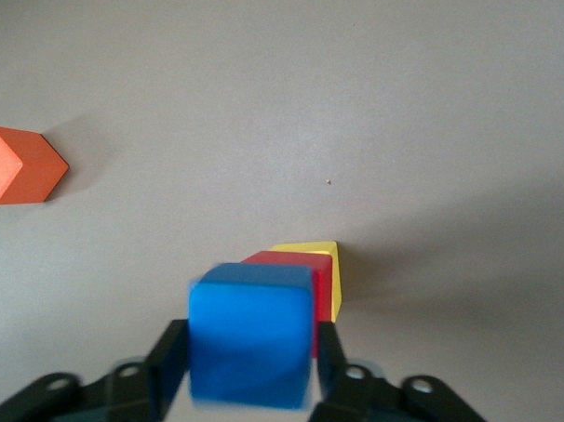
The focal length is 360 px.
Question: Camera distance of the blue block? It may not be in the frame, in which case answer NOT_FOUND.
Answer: Around 14 cm.

